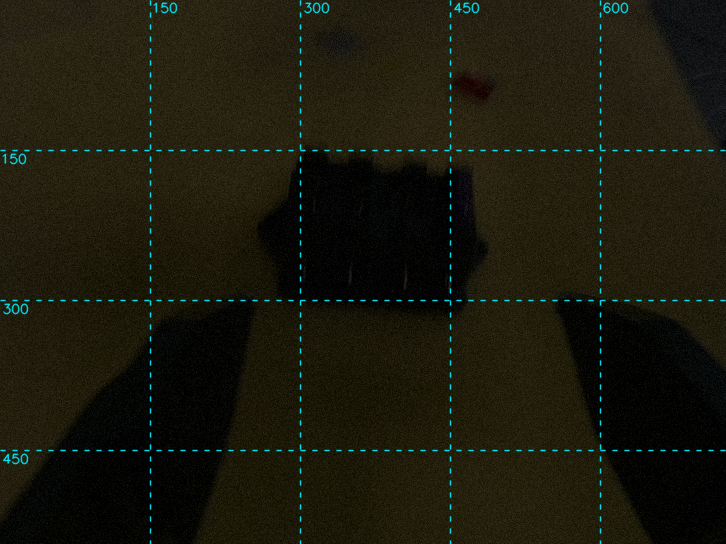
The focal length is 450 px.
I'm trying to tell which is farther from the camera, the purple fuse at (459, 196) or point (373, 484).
the purple fuse at (459, 196)

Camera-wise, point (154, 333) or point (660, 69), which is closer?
point (154, 333)

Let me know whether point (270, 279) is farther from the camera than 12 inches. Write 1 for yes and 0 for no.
0

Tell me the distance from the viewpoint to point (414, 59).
8.5 inches

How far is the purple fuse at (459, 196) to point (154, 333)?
3.9 inches

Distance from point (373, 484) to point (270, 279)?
2.8 inches

